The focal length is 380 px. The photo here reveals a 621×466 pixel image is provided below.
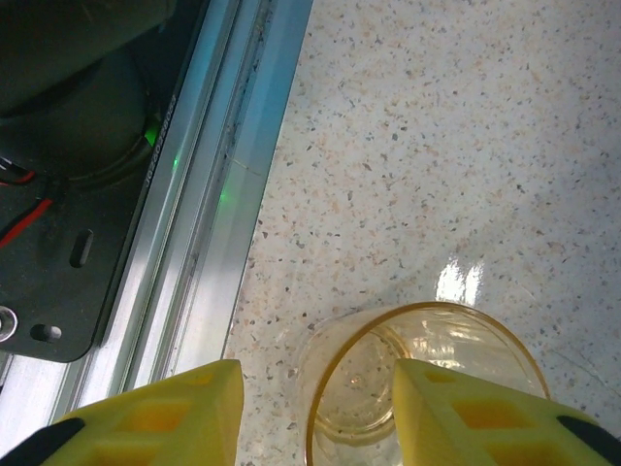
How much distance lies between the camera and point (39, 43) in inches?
2.41

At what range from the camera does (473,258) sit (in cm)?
19.7

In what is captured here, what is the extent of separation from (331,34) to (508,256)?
151 millimetres

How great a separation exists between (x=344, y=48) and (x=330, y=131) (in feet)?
0.159

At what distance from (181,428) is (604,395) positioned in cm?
23.1

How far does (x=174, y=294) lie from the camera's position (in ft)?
0.557

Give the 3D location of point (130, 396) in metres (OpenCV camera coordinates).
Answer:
(-0.034, 0.030, 0.071)

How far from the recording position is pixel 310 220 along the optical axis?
0.604 ft

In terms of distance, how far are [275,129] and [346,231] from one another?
0.062m

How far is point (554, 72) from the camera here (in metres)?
0.225

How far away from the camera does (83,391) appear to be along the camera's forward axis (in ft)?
0.514

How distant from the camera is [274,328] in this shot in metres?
0.174

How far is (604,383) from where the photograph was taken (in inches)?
7.93

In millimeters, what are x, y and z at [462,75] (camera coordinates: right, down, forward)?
(85, -91, 212)

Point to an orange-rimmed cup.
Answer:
(456, 325)

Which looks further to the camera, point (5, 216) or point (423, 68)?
point (423, 68)

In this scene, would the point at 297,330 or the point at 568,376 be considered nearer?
the point at 297,330

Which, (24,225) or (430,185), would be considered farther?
(430,185)
